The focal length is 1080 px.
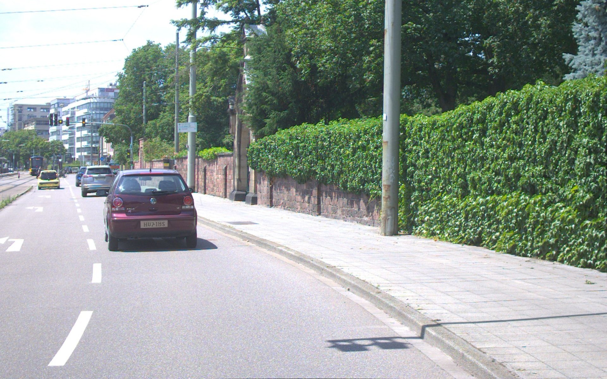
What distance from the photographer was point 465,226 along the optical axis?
60.6 feet

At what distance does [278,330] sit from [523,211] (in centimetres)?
672

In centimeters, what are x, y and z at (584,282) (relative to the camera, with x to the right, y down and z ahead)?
(337, 114, 1290)

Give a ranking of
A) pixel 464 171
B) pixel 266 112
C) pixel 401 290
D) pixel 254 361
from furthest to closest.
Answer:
pixel 266 112 → pixel 464 171 → pixel 401 290 → pixel 254 361

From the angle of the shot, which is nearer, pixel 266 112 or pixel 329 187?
pixel 329 187

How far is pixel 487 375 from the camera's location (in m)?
7.48

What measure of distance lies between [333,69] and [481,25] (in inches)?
212

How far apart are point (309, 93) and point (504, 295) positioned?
2447 cm

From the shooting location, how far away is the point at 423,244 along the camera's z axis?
62.7 feet

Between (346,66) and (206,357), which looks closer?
(206,357)

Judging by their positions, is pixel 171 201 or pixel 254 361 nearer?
pixel 254 361

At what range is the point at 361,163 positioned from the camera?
80.9ft

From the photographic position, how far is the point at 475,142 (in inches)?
707

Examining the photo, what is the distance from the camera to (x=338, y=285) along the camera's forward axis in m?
13.8

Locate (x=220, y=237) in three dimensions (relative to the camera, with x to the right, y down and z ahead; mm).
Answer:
(-1722, 1100, 23034)

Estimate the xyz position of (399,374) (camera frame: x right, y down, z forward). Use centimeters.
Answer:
(72, 137, 789)

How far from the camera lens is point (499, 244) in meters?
17.0

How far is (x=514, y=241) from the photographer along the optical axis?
16.1m

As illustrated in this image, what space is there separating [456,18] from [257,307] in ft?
76.2

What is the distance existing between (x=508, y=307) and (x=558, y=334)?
5.73ft

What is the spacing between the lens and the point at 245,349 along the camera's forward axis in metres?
9.04

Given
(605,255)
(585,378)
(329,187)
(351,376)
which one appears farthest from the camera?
(329,187)

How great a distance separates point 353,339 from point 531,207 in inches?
269
